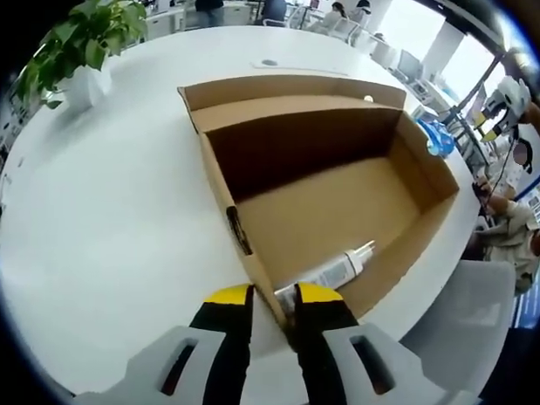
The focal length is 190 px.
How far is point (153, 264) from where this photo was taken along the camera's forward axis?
154 millimetres

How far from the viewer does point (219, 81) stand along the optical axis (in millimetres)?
219

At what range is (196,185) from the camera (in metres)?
0.199

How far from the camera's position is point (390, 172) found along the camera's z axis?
255 millimetres

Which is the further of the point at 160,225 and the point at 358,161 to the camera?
the point at 358,161

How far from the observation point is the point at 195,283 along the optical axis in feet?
0.508

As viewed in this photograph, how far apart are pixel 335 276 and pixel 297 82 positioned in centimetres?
30.2

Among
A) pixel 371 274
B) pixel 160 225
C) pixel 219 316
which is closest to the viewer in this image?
pixel 219 316

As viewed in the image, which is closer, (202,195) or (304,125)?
(304,125)

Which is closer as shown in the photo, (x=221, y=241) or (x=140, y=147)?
(x=221, y=241)

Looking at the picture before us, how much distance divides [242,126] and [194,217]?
106 millimetres

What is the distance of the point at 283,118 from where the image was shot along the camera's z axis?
0.147m

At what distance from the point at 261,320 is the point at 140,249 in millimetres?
145

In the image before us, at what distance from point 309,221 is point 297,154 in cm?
7.3

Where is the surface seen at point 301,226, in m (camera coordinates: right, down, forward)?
(0.033, 0.025, 0.191)

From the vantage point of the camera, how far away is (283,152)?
7.19 inches

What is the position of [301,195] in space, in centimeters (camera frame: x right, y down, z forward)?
(3.6, -0.8, 20.7)

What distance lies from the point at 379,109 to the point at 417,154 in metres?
0.099

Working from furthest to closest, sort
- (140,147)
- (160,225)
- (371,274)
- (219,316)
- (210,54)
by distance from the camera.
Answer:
(210,54)
(140,147)
(160,225)
(371,274)
(219,316)

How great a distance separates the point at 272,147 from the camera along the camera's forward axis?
17.0 centimetres

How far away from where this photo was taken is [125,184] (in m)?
0.183

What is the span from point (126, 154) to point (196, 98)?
131 mm

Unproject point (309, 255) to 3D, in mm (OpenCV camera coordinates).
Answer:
(40, 54, 179)
